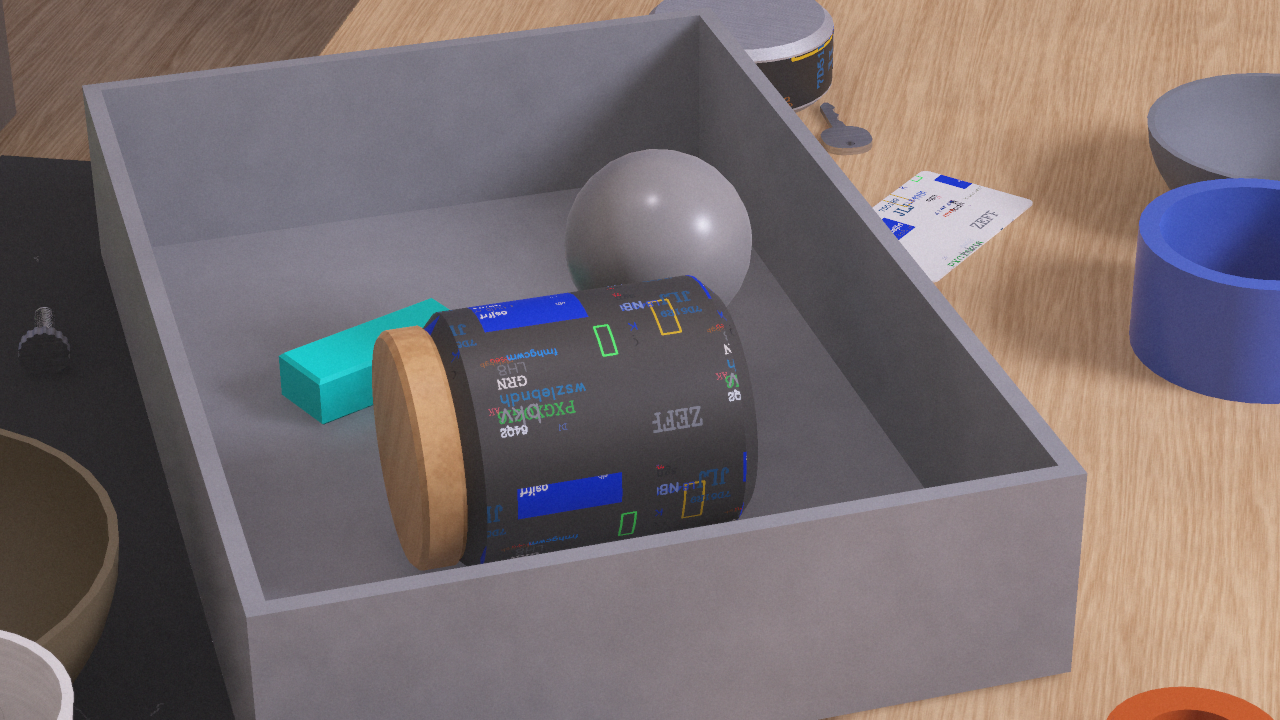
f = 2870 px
[request] Find the depth of the point at <1232, 434>. Measure in inches. Just the number.
[reply] 41.2
[request] depth from camera for the key at <843, 135>
Measure in inches. Just the number.
[reply] 49.6
[request] What distance is the jar at <564, 422> from the camera at? Measure in inches. Just the number.
[reply] 36.1
[request] Please tell me whether the ball at <658, 224> or the card at <946, 219> is farther from the camera.
[reply] card
[request] What's the distance from my viewpoint to the point at <402, 690>? Measure in inches. Just the number.
[reply] 33.3
